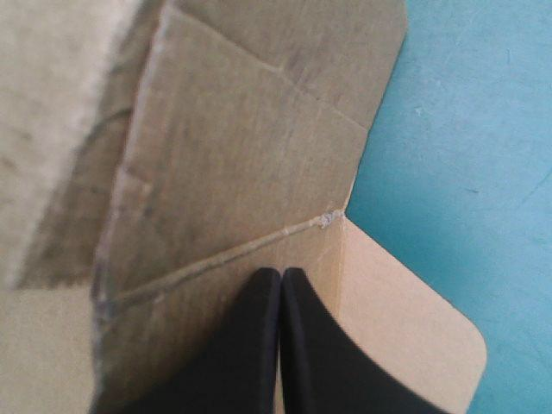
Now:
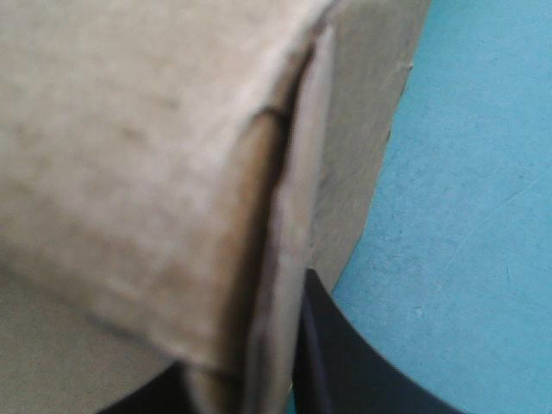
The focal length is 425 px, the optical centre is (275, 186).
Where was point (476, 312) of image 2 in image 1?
[475, 100]
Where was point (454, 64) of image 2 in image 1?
out of view
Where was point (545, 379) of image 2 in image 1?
[542, 151]
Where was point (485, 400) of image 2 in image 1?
[481, 177]
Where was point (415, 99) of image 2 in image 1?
out of view
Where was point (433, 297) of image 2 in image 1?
[432, 94]
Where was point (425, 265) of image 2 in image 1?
[424, 64]
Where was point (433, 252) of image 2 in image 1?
[432, 49]
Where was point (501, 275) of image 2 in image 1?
[502, 59]
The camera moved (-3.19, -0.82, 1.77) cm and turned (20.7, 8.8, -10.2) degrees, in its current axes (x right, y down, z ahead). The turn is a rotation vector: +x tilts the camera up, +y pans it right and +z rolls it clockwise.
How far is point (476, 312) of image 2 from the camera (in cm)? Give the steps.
Same point in image 1: (475, 100)
Lens distortion: small
Corrected for the turn = (475, 100) rotated by (-20.7, -8.8, 10.2) degrees = (399, 285)
Disparity in x = 399 - 476 = -77 px
Pixels from centre = 399 - 275 = 124 px
Depth = (focal length * move right - pixels from centre * move ahead) / disparity = (425 * (-3.19) - 124 * 1.77) / (-77) = (-1355.75 - 219.48) / (-77) = -1575.23 / (-77) = 20.5 cm
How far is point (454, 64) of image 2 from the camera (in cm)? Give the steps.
Same point in image 1: out of view, so can't triangulate
Depth by eye ≈ 25.3 cm
